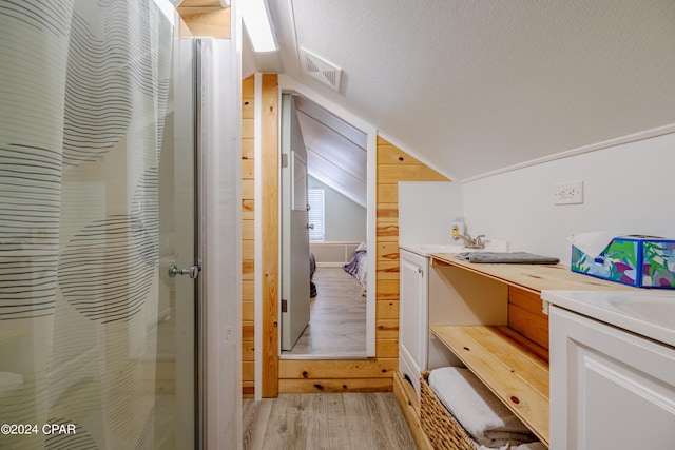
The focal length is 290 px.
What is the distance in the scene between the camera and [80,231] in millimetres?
587

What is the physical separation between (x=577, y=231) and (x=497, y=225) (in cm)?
53

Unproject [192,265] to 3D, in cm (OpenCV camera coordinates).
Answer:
(-57, 16, 113)

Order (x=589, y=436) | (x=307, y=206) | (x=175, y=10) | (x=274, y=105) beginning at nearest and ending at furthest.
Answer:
(x=589, y=436) → (x=175, y=10) → (x=274, y=105) → (x=307, y=206)

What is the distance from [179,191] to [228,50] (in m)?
0.60

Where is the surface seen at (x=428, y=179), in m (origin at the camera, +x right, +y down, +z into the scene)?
(0.64, -0.32, 2.02)

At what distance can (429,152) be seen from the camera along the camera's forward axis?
1869mm

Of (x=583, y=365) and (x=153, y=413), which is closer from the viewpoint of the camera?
(x=583, y=365)

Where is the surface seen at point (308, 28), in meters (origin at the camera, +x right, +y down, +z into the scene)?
(-0.14, -0.94, 1.38)

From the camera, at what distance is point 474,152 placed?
1567mm

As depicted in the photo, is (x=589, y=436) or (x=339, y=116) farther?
(x=339, y=116)

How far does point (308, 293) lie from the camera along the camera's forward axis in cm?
261

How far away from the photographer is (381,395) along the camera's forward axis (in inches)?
75.7

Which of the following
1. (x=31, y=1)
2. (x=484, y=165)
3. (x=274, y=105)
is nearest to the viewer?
(x=31, y=1)

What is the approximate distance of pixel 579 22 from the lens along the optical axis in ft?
2.33

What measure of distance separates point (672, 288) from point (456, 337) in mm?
783

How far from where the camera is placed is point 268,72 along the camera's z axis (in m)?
1.94

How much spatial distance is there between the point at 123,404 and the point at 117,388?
2.0 inches

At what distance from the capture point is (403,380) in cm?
180

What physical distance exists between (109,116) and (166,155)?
311mm

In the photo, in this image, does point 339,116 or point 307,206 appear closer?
point 339,116

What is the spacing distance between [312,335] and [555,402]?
1.96 m

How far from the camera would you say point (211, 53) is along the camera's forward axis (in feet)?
3.77
